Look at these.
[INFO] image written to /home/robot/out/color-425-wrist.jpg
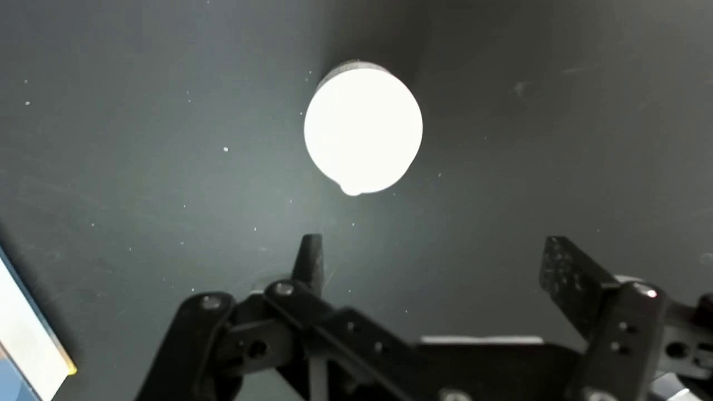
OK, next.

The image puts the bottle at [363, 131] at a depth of 7in.
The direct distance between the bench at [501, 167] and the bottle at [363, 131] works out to 5in.
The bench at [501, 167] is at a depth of 11in.
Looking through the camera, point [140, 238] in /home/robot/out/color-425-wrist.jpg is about 11in away.
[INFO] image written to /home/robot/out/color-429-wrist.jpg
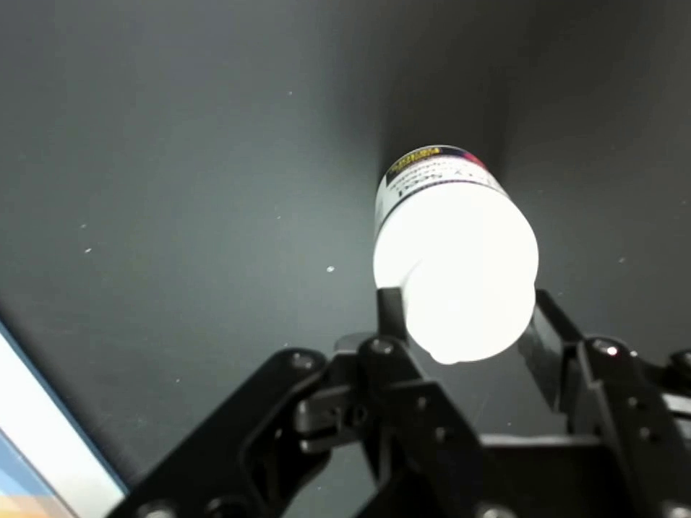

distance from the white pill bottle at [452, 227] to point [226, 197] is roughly 5in
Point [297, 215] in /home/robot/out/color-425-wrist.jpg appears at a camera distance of 11in.
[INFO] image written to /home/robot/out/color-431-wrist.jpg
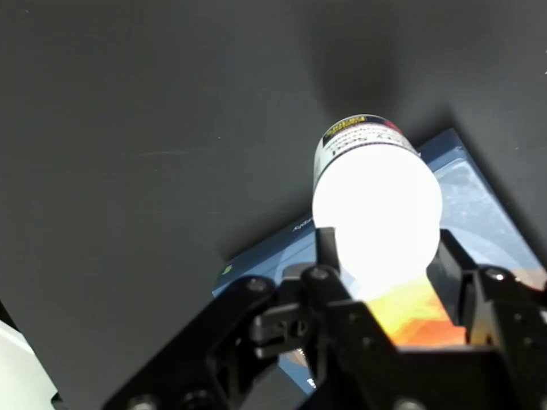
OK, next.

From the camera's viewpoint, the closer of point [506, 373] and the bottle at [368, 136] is point [506, 373].
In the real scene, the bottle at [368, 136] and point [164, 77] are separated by 8in, point to point.
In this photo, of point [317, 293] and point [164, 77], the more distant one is point [164, 77].
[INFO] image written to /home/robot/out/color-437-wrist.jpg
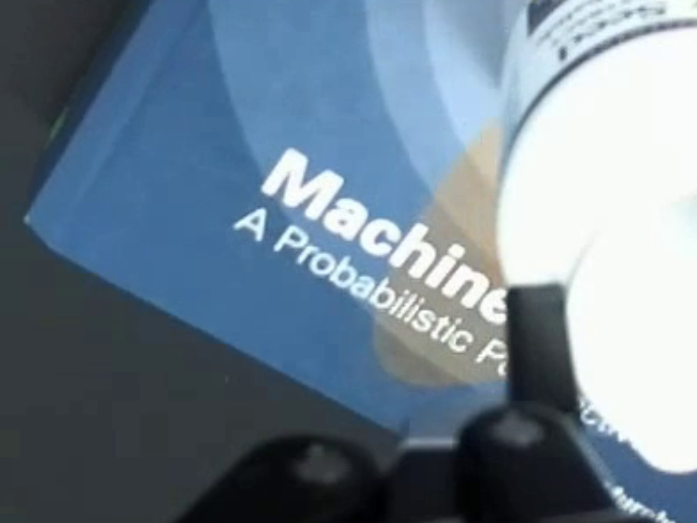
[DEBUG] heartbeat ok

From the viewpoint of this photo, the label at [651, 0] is 7in away.
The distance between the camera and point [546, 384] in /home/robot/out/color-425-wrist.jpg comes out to 3in.
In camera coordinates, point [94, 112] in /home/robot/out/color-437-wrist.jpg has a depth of 11in.
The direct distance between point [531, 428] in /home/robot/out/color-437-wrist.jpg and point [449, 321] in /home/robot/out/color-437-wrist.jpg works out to 7in.
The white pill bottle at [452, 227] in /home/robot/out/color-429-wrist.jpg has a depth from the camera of 6in.
